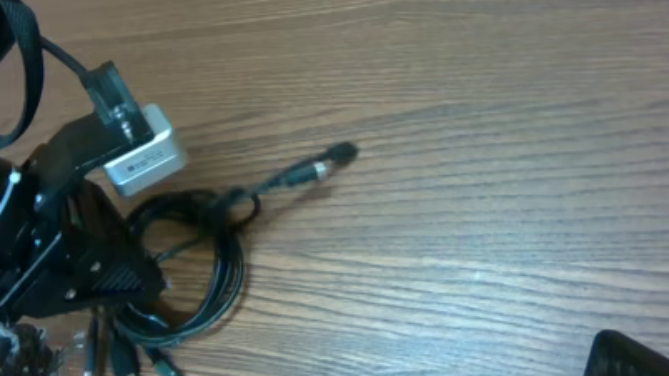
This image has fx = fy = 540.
At what distance from the camera does the point at (558, 118) appear (mm)? About 388 millimeters
Can you see whether the point at (626, 278) or the point at (405, 20) is farther from the camera? The point at (405, 20)
i need the depth for the point at (123, 178)
Answer in mm. About 286 millimeters
Tell me the distance between the camera and the point at (458, 173). Answer in mm. About 393 millimeters
